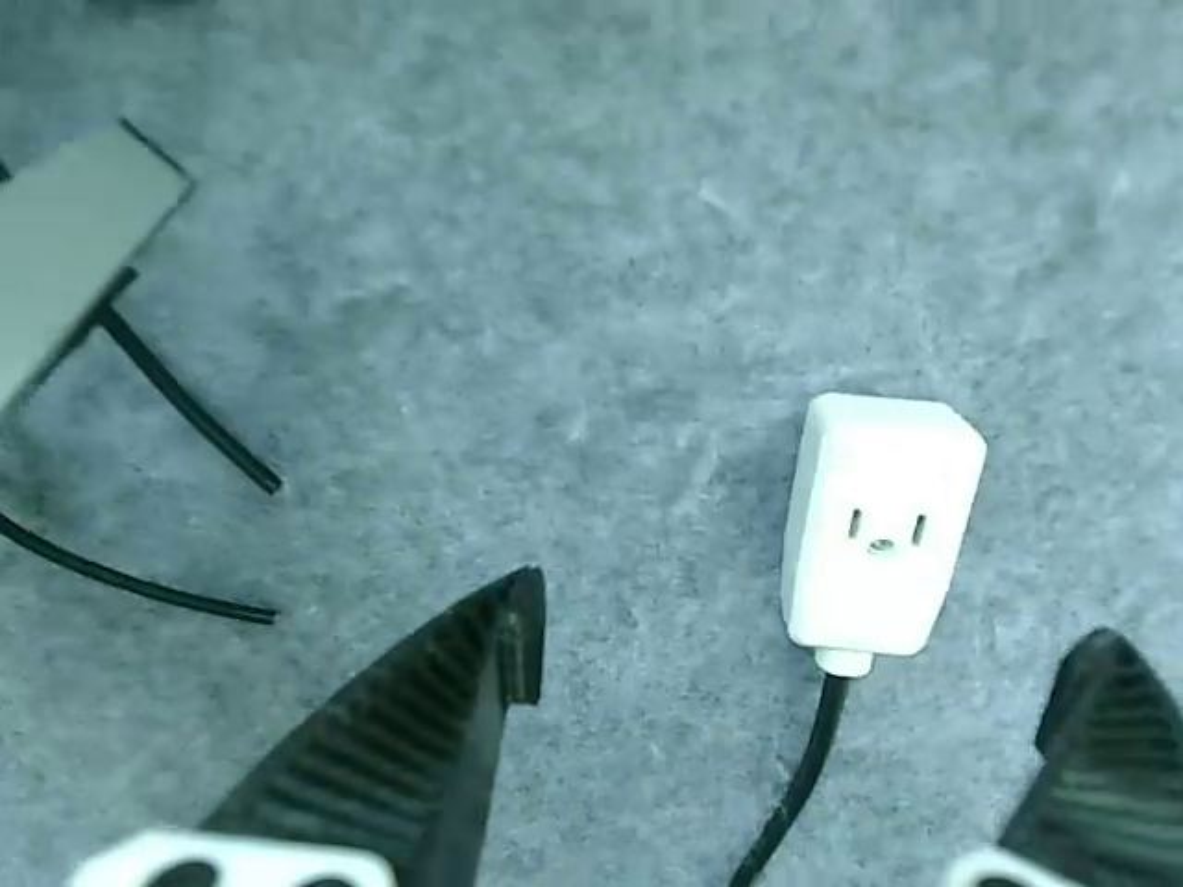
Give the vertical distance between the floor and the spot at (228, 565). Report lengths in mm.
0 mm
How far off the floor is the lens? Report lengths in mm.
163 mm
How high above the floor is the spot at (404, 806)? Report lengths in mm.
99 mm
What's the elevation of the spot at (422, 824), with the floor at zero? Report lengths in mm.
101 mm
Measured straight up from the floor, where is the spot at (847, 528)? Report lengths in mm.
23 mm
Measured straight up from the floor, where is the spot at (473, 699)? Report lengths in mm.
83 mm
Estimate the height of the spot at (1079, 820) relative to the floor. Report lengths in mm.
100 mm
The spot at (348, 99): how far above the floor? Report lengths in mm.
0 mm
